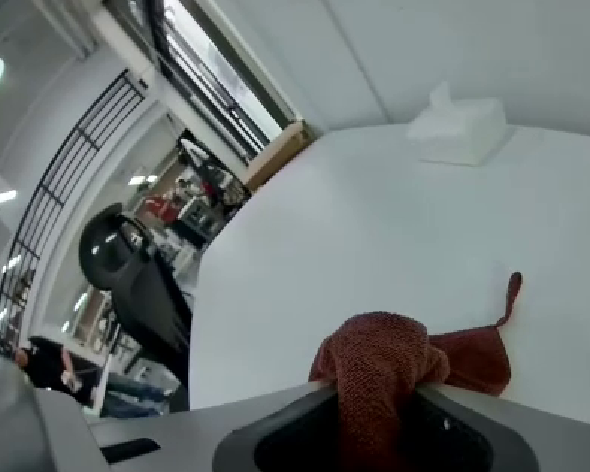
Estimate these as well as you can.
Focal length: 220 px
What's the depth of the spot at (335, 87) in this frame? A rough figure will do.
58 cm
Depth-wise, the spot at (277, 318) or the bunched red cloth near (378, 368): which comes first?
the bunched red cloth near (378, 368)
Depth difference? the spot at (226, 123) vs. the spot at (435, 193). A rough figure will do.
284 cm
Tell me which of the spot at (420, 296) and the spot at (450, 139) is more distant from the lens.
the spot at (450, 139)
